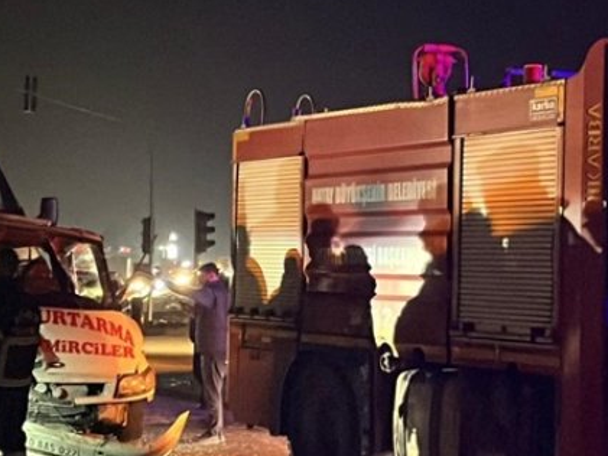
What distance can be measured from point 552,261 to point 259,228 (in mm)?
3437

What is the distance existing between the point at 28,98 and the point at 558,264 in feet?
93.0

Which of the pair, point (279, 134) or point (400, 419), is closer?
point (400, 419)

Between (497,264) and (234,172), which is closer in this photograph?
(497,264)

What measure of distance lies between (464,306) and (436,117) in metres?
1.15

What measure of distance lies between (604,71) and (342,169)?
2.72m

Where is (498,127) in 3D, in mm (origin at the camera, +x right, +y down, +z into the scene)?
(1071, -551, 8423)

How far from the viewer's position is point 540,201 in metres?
8.02

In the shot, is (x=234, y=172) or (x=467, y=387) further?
(x=234, y=172)

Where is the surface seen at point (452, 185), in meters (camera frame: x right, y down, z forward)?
(0.85, -0.24, 8.81)

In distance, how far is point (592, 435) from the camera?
7.56 meters

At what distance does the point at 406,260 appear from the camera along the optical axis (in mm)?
9238

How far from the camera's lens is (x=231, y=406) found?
36.9ft

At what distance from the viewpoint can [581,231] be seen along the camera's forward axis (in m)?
7.66

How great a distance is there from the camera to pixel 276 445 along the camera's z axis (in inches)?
536

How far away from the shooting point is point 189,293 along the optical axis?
13.5m

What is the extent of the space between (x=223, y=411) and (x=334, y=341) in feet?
14.8

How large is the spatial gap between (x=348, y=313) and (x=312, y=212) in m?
0.84

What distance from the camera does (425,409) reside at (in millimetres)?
8846

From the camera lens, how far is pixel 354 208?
979 centimetres

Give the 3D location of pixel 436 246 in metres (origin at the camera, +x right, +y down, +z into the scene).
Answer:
(0.78, 0.11, 8.95)
